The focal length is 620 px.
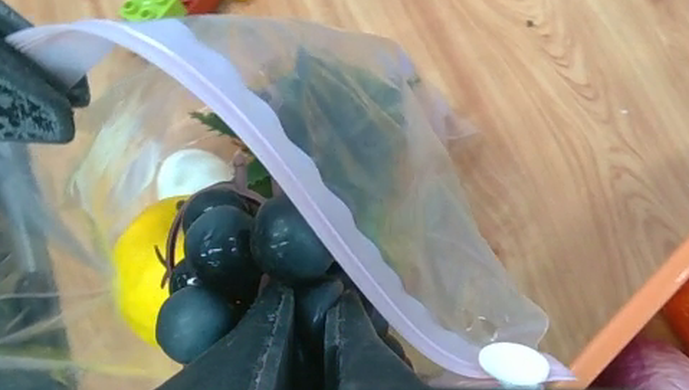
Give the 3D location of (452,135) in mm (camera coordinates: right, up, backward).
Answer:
(72, 39, -414)

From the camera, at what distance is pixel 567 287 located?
1.211 ft

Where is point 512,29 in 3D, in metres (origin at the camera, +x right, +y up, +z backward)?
(0.117, 0.115, -0.435)

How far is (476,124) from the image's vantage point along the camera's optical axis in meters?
0.414

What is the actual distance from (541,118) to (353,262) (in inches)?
12.59

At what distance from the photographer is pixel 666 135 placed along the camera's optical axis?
393 millimetres

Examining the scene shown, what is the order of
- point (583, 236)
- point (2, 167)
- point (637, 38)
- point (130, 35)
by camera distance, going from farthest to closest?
point (637, 38), point (583, 236), point (2, 167), point (130, 35)

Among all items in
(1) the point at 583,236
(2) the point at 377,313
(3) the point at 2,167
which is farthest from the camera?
(1) the point at 583,236

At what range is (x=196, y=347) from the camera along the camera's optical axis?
13.0cm

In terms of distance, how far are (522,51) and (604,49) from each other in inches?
2.11

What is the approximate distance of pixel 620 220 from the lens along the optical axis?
378 millimetres

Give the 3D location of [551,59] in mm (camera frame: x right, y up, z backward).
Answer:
(140, 91, -423)

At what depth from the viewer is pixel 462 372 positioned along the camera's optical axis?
0.449ft

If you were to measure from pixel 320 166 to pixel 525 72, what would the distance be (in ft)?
1.070

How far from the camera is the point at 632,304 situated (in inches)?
7.90

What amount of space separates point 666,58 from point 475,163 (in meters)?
0.146

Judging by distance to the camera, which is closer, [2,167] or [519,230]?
[2,167]

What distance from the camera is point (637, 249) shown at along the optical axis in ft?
1.217

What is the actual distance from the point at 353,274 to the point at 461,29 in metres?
0.353

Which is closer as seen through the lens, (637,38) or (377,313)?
(377,313)

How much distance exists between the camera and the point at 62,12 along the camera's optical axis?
499mm

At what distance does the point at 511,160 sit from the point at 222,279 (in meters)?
0.303

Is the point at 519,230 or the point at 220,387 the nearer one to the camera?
the point at 220,387
